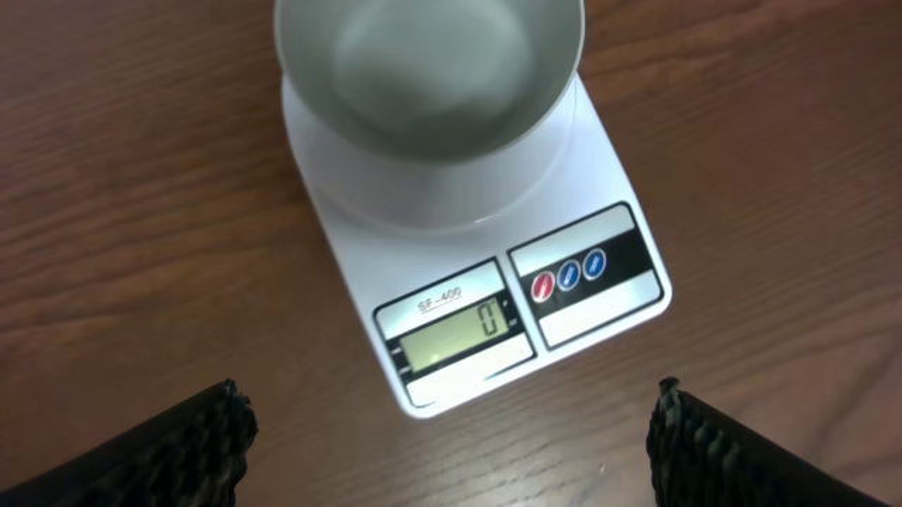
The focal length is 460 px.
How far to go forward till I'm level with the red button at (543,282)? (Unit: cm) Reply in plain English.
The forward offset of the red button at (543,282) from the gripper's fingertips along the approach axis is 13.1cm.

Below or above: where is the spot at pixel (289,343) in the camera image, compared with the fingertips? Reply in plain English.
In the camera image, the spot at pixel (289,343) is above the fingertips.

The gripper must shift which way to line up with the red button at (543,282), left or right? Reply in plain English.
The side of the gripper that the red button at (543,282) is on is the right.

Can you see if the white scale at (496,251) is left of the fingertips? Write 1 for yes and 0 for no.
0

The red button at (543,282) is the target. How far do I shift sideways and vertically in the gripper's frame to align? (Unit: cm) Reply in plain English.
In the end effector's frame, pointing the fingers straight at the red button at (543,282) calls for a shift of 4.5cm to the right and 4.3cm down.

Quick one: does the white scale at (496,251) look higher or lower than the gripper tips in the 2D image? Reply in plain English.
The white scale at (496,251) is higher in the 2D image.

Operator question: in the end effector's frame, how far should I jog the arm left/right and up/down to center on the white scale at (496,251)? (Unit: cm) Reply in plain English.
Aligning the claw with the white scale at (496,251) in the gripper frame takes 2.1cm to the right and 2.8cm down.

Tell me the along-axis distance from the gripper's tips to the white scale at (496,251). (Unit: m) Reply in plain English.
The white scale at (496,251) lies ahead of the gripper tips, along the gripper axis, by 0.136m.

